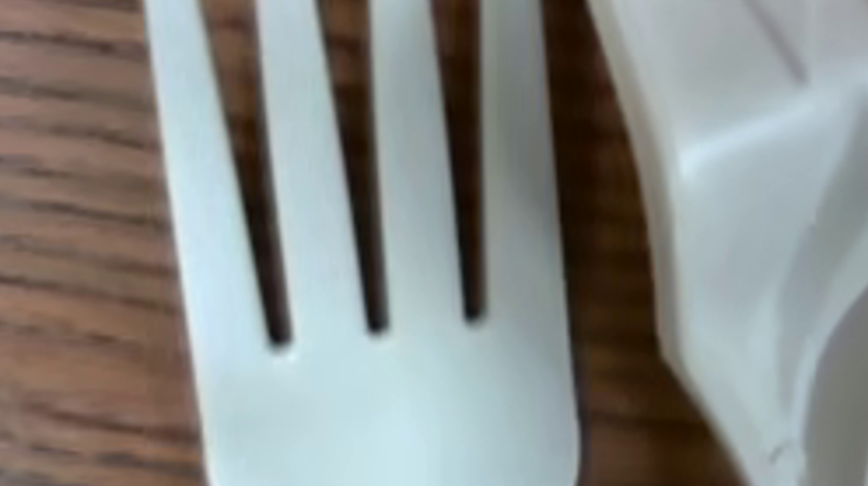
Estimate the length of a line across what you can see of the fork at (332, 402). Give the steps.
True size ≈ 2.7 cm
Edge pixels: (199, 417), (568, 377)
Size in pixels = √((568 - 199)² + (417 - 377)²) = 371 px
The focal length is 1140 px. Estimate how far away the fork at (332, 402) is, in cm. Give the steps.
Depth = focal length · true size / size in pixels = 1140 · 2.7 / 371 = 8.3 cm
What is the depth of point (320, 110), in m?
0.076
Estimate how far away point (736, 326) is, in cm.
7.6
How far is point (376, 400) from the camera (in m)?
0.081
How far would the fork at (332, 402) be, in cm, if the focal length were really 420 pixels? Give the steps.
Depth = focal length · true size / size in pixels = 420 · 2.7 / 371 = 3.1 cm
